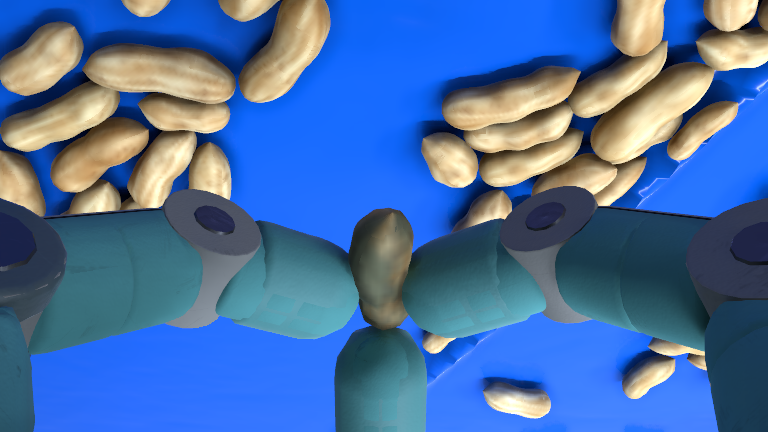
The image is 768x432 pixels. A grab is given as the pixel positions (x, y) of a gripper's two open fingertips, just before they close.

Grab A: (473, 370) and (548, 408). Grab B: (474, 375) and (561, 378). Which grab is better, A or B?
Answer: A

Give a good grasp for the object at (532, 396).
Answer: [[467, 384], [559, 394]]

